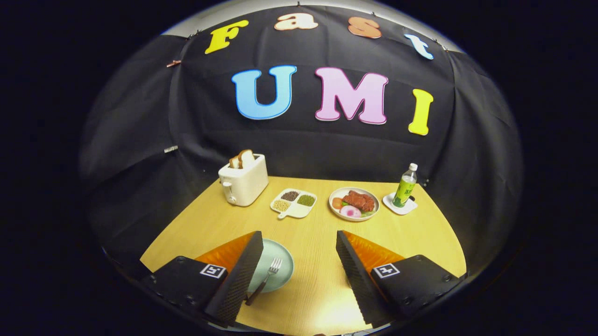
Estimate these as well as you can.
The distance from the camera to the white toaster at (244, 182) is 0.543 m.
Measured from the camera, the farther of the table at (317, 280) and the white coaster at (404, 211) is the white coaster.
The distance from the camera to the fork at (266, 278) is 0.286 m.
Out of point (263, 128) and the pale green plate at (280, 261), the one further from the camera is point (263, 128).
